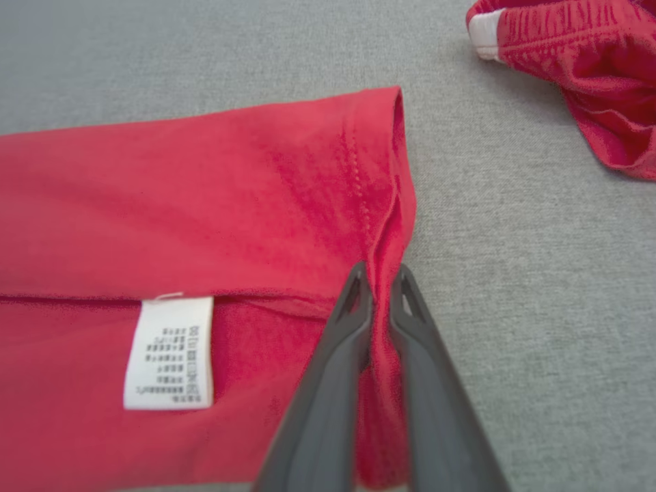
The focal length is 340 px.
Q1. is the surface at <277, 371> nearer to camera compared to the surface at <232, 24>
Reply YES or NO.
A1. YES.

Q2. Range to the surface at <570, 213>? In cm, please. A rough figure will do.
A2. Close to 12 cm.

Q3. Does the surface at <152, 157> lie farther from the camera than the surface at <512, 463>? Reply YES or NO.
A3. YES.

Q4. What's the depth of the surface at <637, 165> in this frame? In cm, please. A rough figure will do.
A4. Approximately 12 cm.

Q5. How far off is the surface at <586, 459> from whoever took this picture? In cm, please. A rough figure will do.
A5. Close to 9 cm.

